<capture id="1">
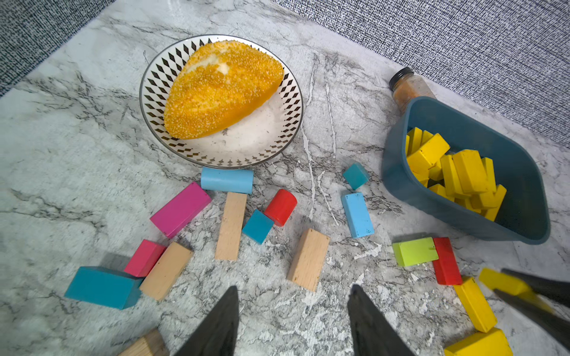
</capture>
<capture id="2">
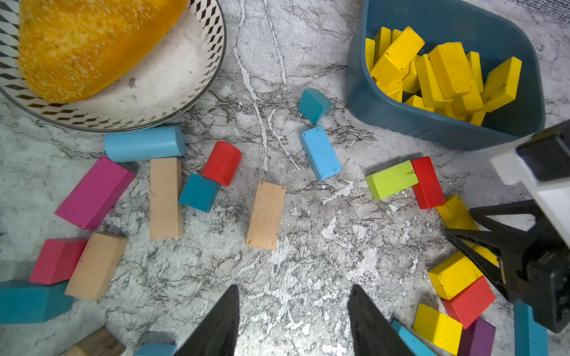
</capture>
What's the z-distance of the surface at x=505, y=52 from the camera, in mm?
266 mm
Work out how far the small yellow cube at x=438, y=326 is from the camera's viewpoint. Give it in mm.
201 mm
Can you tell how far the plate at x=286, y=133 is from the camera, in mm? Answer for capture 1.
276 mm
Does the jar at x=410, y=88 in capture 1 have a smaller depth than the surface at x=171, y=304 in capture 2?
No
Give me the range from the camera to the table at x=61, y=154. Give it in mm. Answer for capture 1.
230 mm
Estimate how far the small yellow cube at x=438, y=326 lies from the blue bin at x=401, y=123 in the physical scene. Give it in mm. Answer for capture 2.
205 mm
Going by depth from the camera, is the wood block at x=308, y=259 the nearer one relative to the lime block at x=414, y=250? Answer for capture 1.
Yes
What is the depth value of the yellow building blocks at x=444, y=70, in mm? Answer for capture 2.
235 mm
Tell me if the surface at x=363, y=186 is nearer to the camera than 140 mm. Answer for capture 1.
No
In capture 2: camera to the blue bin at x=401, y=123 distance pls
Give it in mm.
233 mm
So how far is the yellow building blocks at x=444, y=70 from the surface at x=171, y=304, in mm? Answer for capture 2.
377 mm
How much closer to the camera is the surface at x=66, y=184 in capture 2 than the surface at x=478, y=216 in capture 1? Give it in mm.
63 mm
